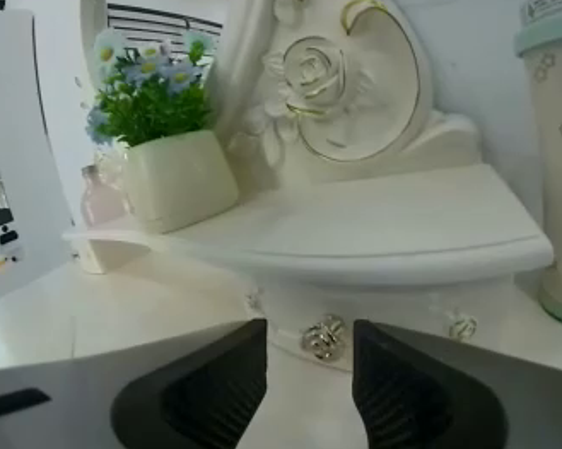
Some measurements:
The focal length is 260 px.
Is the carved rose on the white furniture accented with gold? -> Yes, the carving has gold-coloured trim on it.
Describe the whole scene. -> A white, ornate piece of furniture with a curved shelf and a carved mirror frame fills the view. A potted plant with pale blue and white flowers sits on the left, and a pale container is partly visible on the right. Two dark ribbed gripper fingers reach in from the bottom.
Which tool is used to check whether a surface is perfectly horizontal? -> A spirit level
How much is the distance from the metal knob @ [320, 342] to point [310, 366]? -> 4cm
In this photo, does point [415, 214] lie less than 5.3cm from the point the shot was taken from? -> no
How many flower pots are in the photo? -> One
